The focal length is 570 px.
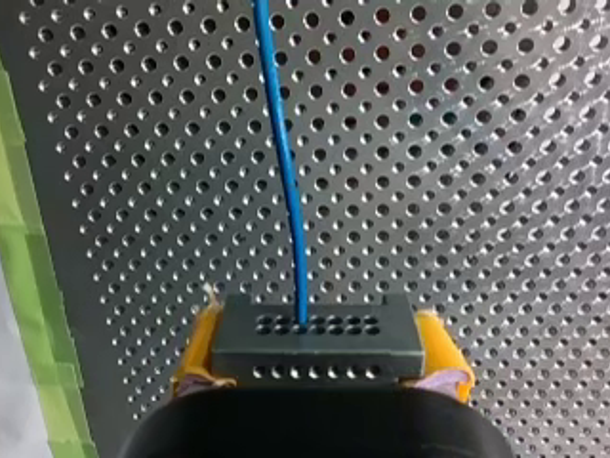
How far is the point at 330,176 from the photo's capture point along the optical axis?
1.232ft

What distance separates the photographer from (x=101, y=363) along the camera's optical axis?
46.8cm

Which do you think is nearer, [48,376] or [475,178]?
[475,178]

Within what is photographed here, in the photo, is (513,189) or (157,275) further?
(157,275)

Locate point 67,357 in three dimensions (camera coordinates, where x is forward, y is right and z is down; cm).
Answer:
(46.9, -19.4, 10.5)

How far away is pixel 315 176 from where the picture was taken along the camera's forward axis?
37.6 centimetres

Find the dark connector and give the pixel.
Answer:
(317, 359)

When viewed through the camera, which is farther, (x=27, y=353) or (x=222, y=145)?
(x=27, y=353)

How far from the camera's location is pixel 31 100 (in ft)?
1.213

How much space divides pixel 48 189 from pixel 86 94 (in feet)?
0.254

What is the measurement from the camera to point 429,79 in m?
0.342

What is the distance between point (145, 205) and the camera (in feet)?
1.303

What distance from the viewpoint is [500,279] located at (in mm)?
400

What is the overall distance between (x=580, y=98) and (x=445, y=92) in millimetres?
78

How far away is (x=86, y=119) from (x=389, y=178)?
19.9 cm

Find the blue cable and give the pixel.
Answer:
[284,163]

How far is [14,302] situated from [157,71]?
0.737ft

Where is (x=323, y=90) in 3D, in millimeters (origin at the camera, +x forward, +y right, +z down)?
(350, 11, -84)

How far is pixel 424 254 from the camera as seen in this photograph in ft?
1.300
